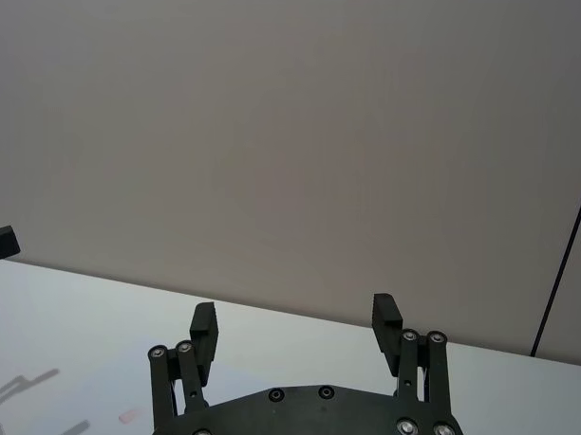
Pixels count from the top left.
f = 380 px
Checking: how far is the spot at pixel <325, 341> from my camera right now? 44.1 centimeters
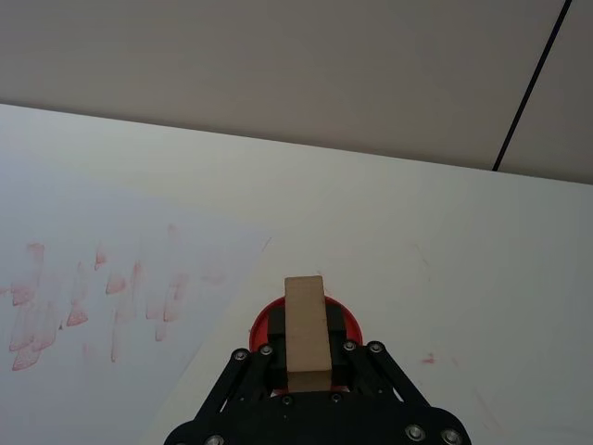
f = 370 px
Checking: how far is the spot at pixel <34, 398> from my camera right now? 20.9 centimeters
